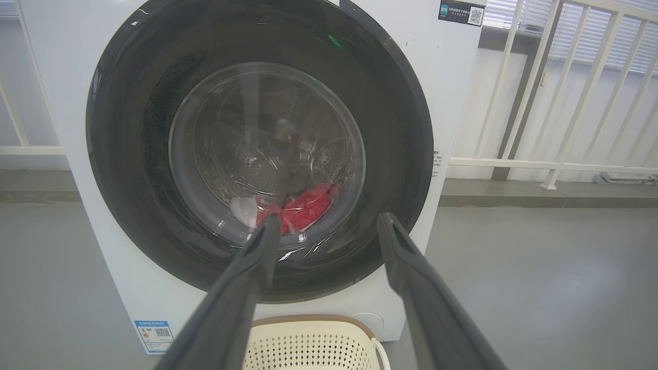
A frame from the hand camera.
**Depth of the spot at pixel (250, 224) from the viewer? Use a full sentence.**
Measured from the camera, the spot at pixel (250, 224) is 19.3 inches away.

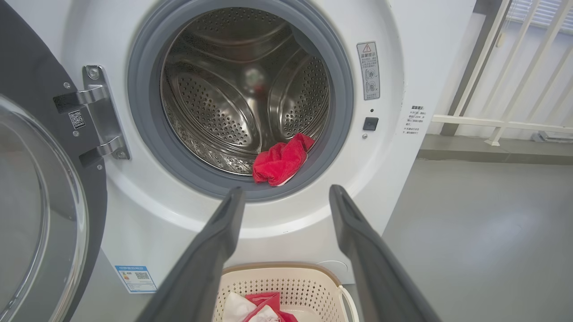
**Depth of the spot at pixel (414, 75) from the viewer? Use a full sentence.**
Measured from the camera, the spot at pixel (414, 75) is 12.3 inches away.

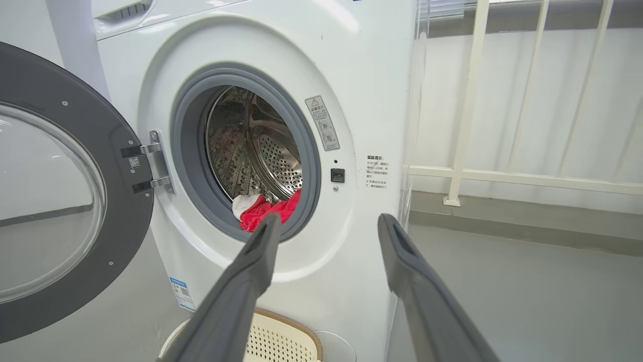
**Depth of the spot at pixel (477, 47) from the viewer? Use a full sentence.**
Measured from the camera, the spot at pixel (477, 47) is 37.5 inches away.

